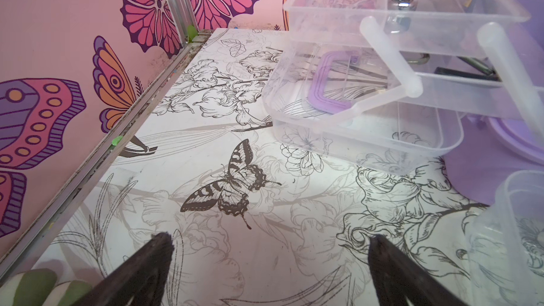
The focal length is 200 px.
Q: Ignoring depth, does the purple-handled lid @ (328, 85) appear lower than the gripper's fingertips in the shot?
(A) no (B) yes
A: (A) no
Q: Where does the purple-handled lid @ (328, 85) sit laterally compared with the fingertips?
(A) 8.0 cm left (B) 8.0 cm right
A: (B) 8.0 cm right
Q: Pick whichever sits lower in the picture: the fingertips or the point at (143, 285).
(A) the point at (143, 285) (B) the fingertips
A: (A) the point at (143, 285)
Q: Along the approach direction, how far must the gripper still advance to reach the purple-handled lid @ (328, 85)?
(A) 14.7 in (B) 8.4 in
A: (B) 8.4 in
